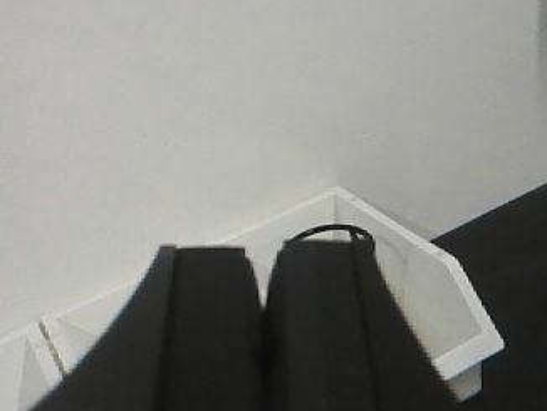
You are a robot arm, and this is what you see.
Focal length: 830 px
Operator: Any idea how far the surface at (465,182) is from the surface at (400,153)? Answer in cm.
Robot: 10.4 cm
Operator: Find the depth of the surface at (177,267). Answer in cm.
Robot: 12.0 cm
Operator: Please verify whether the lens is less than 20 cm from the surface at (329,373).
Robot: Yes
